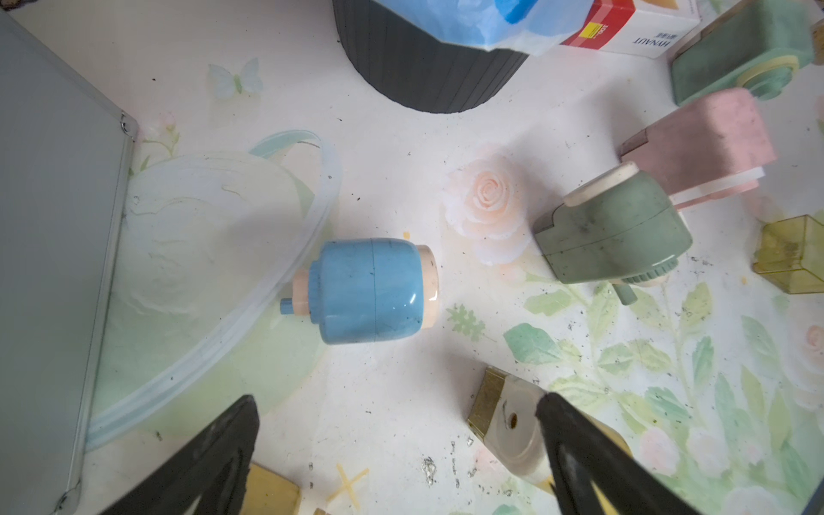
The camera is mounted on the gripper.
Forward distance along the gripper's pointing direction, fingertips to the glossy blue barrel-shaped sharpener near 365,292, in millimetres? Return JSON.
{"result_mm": 62}
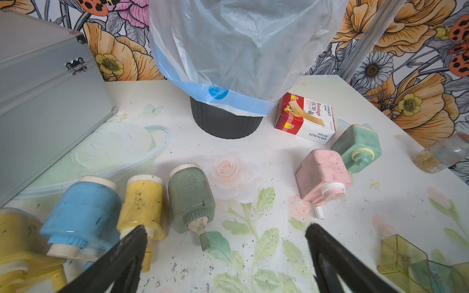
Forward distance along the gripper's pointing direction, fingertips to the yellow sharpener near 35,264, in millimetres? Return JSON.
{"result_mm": 37}
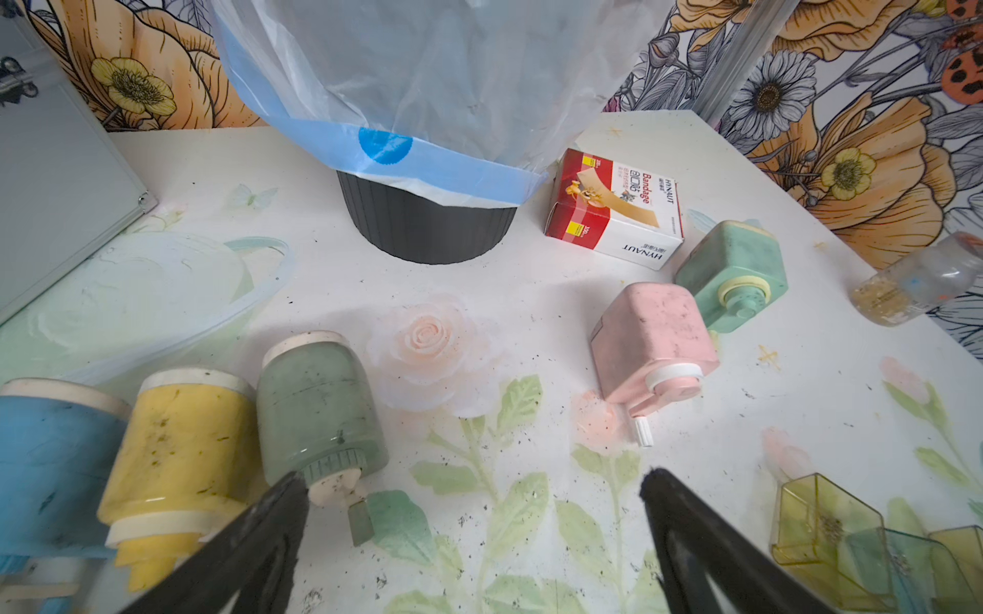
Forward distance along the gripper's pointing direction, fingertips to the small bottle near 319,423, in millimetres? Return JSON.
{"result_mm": 60}
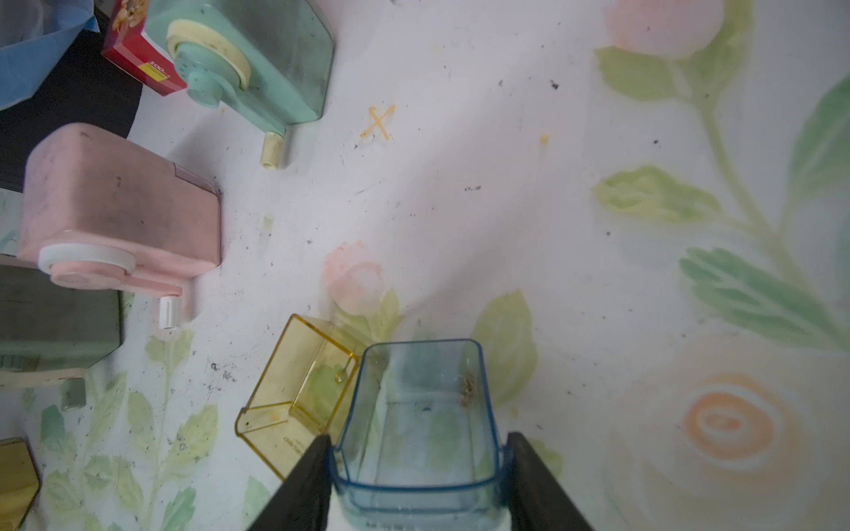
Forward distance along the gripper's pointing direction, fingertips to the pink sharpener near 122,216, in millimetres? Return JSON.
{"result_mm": 90}
